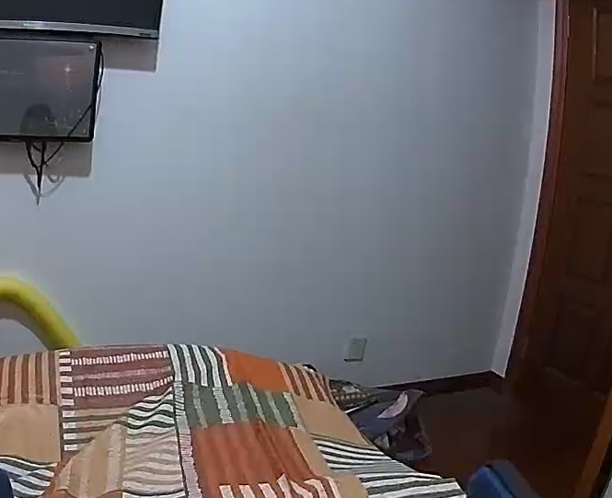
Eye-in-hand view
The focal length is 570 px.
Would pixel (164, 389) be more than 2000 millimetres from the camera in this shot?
No.
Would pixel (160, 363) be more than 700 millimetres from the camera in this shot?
Yes.
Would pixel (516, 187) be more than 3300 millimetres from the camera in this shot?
No.
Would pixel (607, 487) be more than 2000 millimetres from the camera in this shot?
No.
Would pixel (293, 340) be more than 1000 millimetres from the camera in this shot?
Yes.
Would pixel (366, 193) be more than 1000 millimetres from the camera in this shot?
Yes.
